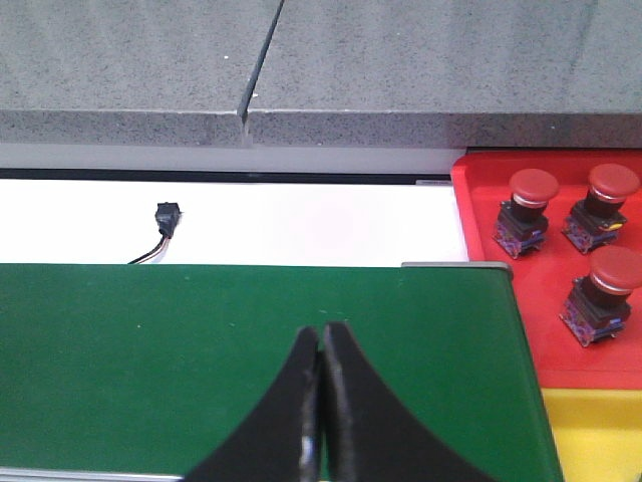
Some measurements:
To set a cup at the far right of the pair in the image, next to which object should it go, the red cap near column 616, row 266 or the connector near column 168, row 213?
The red cap
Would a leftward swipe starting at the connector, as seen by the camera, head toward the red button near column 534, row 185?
No
